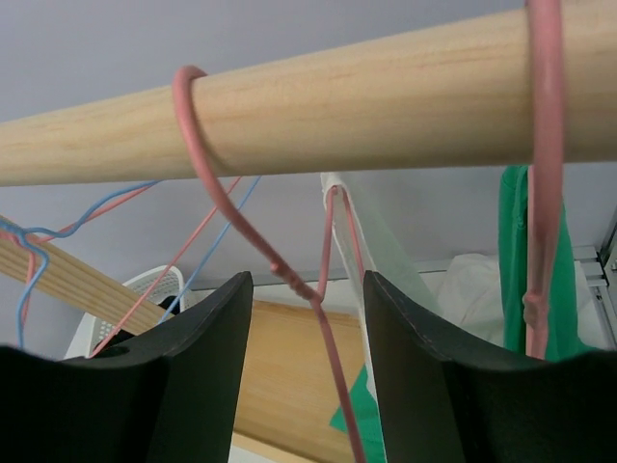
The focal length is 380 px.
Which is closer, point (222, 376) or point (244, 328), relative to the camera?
point (222, 376)

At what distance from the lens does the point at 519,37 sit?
0.210 feet

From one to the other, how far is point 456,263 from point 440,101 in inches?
24.92

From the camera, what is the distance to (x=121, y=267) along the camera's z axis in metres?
0.892

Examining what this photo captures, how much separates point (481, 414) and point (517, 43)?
0.060 metres

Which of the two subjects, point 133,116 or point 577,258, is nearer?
point 133,116

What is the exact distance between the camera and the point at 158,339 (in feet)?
0.267

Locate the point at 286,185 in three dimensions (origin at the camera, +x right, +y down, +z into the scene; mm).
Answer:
(-35, -77, 570)

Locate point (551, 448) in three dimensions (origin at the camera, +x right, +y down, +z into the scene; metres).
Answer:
(0.025, 0.022, 0.039)

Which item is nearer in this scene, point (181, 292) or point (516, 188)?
point (516, 188)

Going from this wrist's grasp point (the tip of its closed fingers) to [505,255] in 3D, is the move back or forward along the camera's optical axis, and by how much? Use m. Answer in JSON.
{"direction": "forward", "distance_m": 0.140}

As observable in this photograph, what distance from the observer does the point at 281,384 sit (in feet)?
2.148

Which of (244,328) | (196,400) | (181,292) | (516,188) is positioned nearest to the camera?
(196,400)

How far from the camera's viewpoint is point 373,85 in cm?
7.7

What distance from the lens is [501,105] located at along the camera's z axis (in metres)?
0.068

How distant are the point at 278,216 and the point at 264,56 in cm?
28.5

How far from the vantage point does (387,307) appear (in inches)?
4.13

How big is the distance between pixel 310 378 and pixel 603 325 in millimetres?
448

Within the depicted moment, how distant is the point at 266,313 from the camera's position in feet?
2.416

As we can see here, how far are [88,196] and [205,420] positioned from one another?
2.278 ft

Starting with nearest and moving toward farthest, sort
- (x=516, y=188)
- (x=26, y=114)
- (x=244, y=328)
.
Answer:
(x=244, y=328), (x=516, y=188), (x=26, y=114)

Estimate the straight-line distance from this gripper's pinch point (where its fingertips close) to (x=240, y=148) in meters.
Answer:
0.069

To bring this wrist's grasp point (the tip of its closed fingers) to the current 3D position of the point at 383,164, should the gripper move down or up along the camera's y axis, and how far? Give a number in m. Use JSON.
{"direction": "up", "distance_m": 0.034}

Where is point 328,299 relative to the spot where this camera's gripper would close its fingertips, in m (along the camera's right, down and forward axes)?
(0.037, 0.104, 0.575)

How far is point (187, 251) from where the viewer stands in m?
0.780

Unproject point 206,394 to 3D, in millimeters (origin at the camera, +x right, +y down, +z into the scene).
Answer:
(-23, 36, 85)
